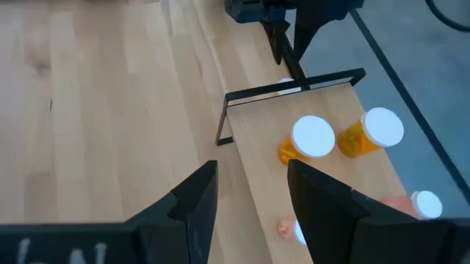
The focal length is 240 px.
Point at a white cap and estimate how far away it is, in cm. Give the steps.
Position in the image: (312, 136)
Edge pixels: (291, 136), (334, 136)
Size in the image = 334 - 291 = 43 px
Real size ≈ 4.6 cm
Depth = focal length × real size / size in the image = 240 × 4.6 / 43 = 25.7 cm
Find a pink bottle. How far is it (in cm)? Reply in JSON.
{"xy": [421, 204], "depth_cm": 24.0}
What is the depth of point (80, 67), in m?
0.469
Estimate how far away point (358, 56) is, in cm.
164.1
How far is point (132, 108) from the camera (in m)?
0.451
